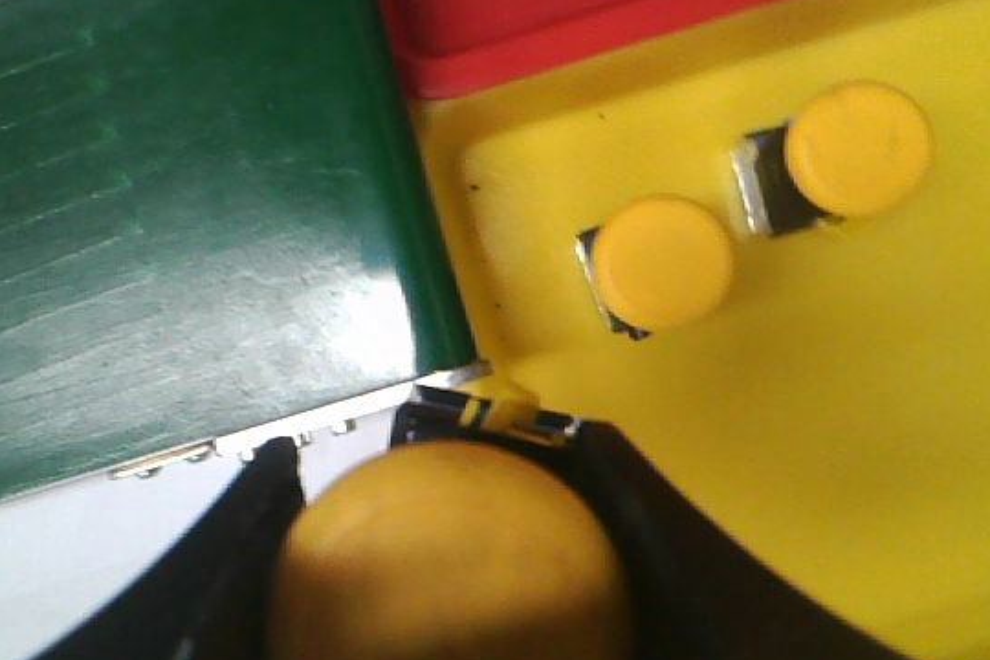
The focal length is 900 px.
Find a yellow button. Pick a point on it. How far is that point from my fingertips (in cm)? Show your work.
Where the fingertips would meet: pixel (453, 502), depth ≈ 11.7 cm
Yellow button: pixel (858, 142), depth ≈ 24.3 cm
Ahead = object depth − fingertip depth = 24.3 − 11.7 = 12.6 cm
Right of the fingertips ≈ 11.1 cm
Down from the fingertips ≈ -6.2 cm
Straight-line distance = √(ahead² + right² + down²) = √(12.6² + 11.1² + (-6.2)²) = 17.9 cm
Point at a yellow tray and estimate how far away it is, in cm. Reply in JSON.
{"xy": [836, 413], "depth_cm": 31.1}
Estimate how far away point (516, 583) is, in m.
0.083
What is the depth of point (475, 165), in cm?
32.5
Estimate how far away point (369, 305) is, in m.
0.259
